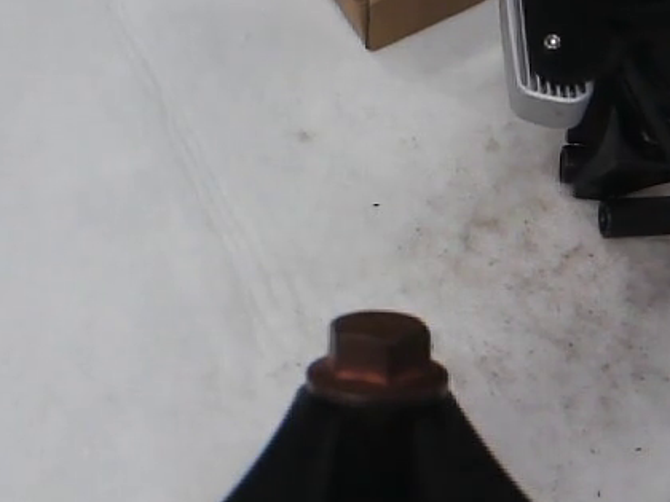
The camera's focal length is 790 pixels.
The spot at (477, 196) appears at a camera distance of 37.3 cm.
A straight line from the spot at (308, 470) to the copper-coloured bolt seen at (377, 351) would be 2.2 cm long.
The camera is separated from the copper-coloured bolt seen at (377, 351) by 10.6 cm.
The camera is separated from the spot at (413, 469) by 10.0 cm.
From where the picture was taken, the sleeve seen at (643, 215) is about 34.7 cm away.
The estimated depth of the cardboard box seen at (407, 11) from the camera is 39.5 cm.
